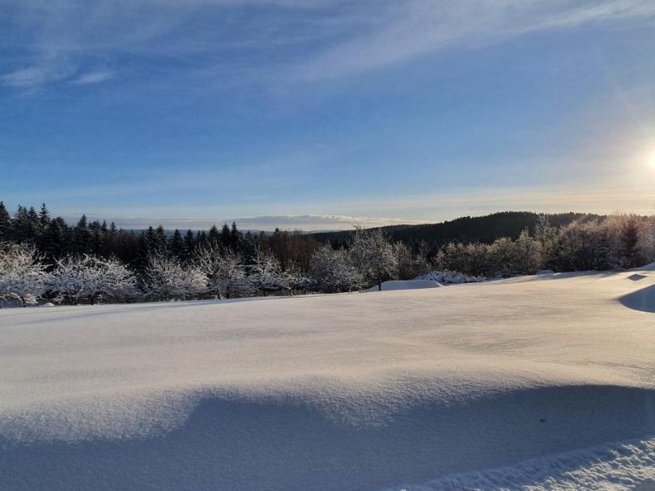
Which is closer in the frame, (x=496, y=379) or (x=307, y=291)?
(x=496, y=379)

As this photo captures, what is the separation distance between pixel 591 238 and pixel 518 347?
39520 millimetres

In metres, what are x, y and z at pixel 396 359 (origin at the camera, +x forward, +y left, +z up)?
(5.00, -0.77, -1.27)

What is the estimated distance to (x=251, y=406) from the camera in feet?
10.8

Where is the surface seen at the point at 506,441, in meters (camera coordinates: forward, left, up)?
(3.01, -1.21, -1.32)

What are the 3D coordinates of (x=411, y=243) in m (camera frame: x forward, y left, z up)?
(73.17, -13.83, 0.24)

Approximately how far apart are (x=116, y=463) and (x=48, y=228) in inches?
2344

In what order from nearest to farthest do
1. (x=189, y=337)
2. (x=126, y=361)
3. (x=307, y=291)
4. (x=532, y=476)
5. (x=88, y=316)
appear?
(x=532, y=476)
(x=126, y=361)
(x=189, y=337)
(x=88, y=316)
(x=307, y=291)

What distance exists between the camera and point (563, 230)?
43.8m

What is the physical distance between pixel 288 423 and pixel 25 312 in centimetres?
1144

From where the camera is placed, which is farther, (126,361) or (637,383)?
(126,361)

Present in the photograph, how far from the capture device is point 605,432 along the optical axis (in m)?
3.15

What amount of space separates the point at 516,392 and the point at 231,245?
2292 inches

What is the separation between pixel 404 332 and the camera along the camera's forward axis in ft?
24.0

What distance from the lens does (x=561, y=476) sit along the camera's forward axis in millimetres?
2696

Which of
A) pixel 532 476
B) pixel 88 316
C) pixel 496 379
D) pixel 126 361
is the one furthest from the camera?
pixel 88 316

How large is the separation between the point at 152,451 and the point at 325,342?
3.74 m

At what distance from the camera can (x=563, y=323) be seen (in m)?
7.84

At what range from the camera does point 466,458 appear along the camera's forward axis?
2.83 m

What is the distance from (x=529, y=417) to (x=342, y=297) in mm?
11540

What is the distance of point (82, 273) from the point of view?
2968 centimetres

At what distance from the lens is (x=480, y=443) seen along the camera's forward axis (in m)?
2.98

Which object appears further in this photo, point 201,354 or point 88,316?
point 88,316
